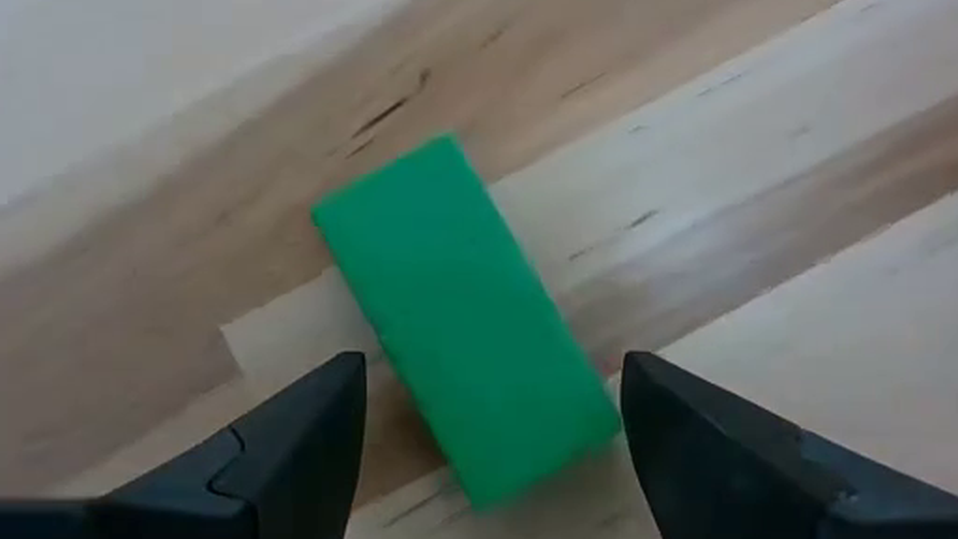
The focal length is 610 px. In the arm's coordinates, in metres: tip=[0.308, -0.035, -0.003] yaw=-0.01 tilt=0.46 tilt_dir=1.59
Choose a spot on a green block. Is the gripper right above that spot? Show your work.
Green block: pixel (470, 317)
Where the gripper would land: (501, 383)
Offset right in the picture ~ -0.006 m
Offset up in the picture ~ 0.012 m
Picture right, in the arm's axes = (cos(yaw), sin(yaw)) = (cos(-0.01), sin(-0.01)) = (1.000, -0.010)
Picture up, in the arm's axes = (-sin(yaw), cos(yaw)) = (0.010, 1.000)
Move = offset right * picture right + offset up * picture up = -0.006 * (1.000, -0.010) + 0.012 * (0.010, 1.000) = (-0.006, 0.012) m
New position = tip + move = (0.308, -0.035) + (-0.006, 0.012) = (0.302, -0.023) m
Distance to move = sqrt((-0.006)**2 + 0.012**2) = 0.013 m
Lined up (within 0.02 m)? 0.013 < 0.02, so yes
